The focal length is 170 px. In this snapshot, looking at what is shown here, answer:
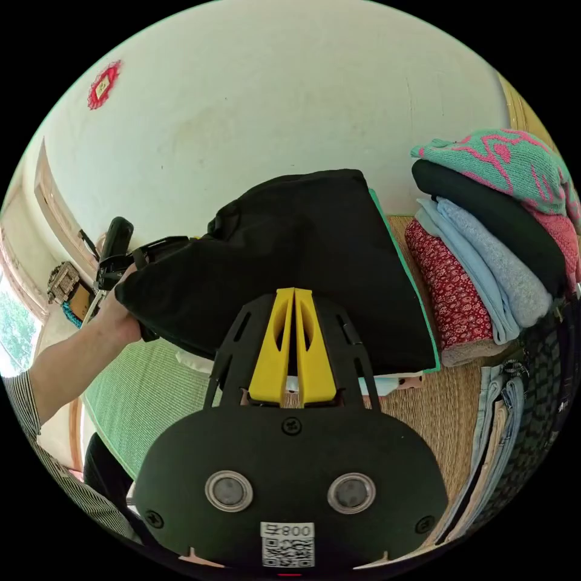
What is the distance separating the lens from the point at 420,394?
0.758 ft

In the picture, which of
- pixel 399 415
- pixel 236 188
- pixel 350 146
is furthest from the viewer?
pixel 236 188

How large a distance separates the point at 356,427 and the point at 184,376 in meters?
0.50

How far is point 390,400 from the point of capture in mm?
247

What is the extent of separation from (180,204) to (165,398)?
66.0 cm

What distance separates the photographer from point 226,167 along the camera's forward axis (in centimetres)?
40.7

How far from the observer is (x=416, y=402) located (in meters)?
0.23

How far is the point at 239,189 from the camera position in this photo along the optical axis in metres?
0.47

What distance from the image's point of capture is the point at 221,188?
46.4 cm

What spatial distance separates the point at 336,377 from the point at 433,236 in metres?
0.40

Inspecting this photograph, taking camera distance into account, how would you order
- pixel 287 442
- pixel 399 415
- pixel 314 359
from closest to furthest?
pixel 287 442 < pixel 314 359 < pixel 399 415

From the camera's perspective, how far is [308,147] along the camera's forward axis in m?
0.36

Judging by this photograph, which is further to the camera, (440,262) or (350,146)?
(350,146)

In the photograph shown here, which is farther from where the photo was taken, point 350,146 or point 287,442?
point 350,146

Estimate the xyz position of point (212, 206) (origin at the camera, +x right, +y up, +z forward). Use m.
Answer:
(-0.288, 0.315, 0.519)

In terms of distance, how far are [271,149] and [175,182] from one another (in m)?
0.36

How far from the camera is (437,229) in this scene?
27.0cm

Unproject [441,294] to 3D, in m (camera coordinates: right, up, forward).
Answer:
(0.283, 0.001, 0.249)

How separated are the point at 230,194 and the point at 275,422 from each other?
610mm

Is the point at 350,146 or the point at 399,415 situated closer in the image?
the point at 399,415

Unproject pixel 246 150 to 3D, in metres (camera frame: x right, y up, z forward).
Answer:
(-0.131, 0.407, 0.365)

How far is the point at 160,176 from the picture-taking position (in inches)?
15.64

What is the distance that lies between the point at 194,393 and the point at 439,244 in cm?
67.2
